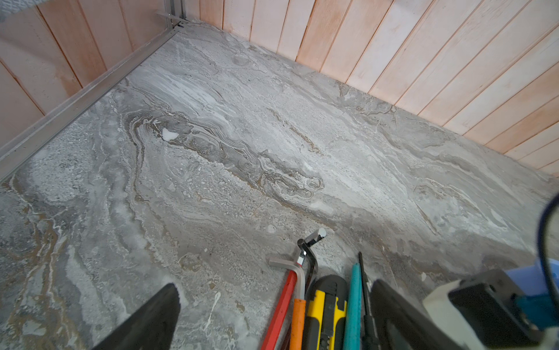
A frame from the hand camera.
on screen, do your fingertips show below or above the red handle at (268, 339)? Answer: Above
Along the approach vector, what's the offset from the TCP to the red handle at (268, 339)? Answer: About 4 cm
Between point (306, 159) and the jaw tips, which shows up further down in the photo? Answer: The jaw tips
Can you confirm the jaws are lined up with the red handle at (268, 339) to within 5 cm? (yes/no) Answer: No
